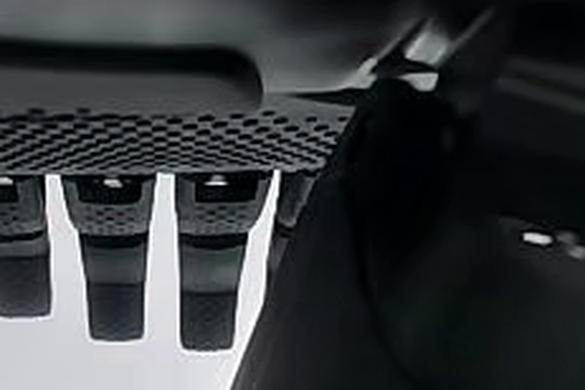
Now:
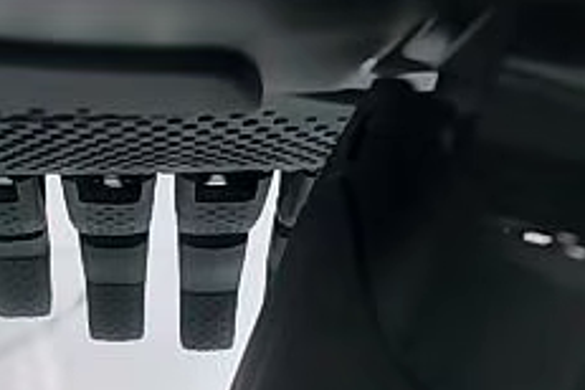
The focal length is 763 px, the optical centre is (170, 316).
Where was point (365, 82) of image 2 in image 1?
on the gripper
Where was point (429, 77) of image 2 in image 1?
on the gripper
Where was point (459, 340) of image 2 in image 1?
on the gripper
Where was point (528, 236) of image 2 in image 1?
on the gripper
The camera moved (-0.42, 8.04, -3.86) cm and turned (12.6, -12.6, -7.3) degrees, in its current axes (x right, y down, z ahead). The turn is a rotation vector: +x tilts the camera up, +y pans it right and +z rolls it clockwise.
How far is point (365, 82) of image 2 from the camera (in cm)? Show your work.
In image 1: it moves with the camera, so can't triangulate
Estimated depth ≈ 6.1 cm
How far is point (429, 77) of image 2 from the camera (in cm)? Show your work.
In image 1: it moves with the camera, so can't triangulate
Estimated depth ≈ 5.7 cm
